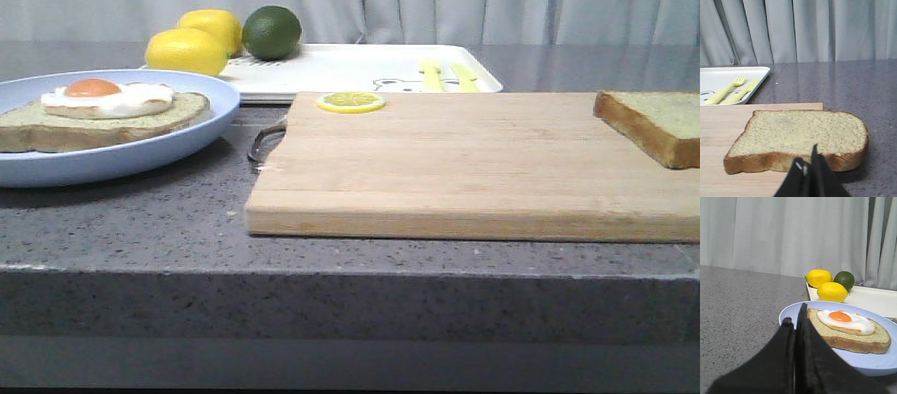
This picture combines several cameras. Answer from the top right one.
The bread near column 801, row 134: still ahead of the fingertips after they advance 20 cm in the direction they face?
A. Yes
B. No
B. No
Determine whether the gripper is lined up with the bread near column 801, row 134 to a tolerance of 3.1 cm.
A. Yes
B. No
B. No
